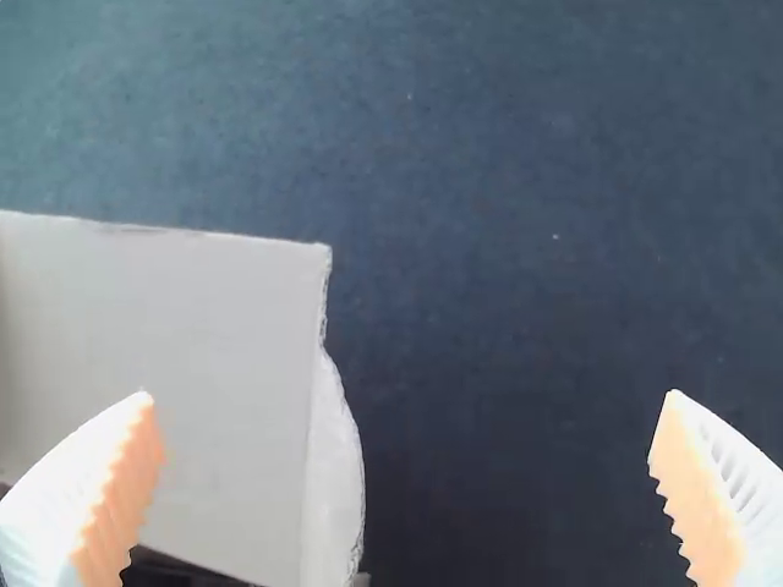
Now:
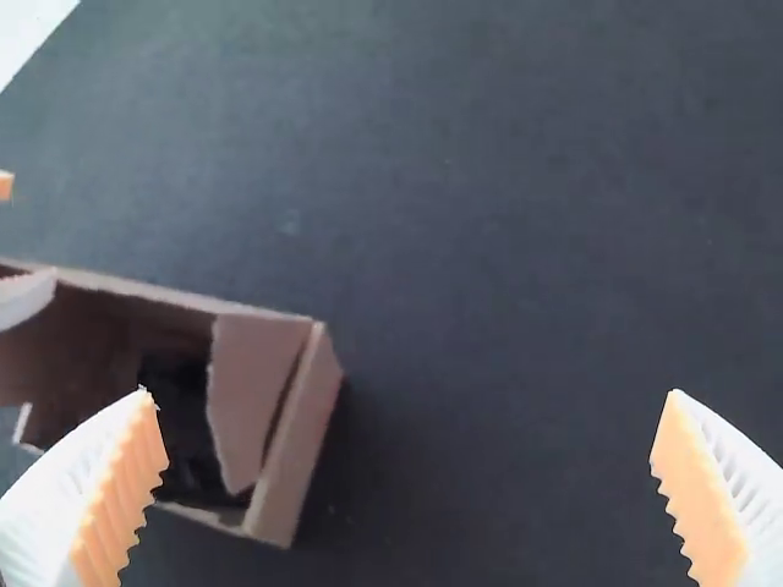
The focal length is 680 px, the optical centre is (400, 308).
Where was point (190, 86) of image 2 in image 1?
[150, 105]
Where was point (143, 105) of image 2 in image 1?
[92, 139]
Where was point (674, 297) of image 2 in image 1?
out of view
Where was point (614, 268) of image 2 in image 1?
[763, 378]
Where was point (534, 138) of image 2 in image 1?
[648, 171]
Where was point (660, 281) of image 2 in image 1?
out of view
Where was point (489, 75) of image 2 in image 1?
[574, 66]
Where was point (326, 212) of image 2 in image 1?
[356, 310]
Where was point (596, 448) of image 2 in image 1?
out of view
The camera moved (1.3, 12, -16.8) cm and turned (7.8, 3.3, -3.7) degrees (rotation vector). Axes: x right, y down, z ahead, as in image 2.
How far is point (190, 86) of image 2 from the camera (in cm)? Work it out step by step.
In image 1: (150, 105)
Lens distortion: too large to triangulate
Estimated depth ≈ 59.9 cm
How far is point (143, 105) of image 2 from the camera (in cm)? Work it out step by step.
In image 1: (92, 139)
Lens distortion: too large to triangulate
Estimated depth ≈ 59.2 cm
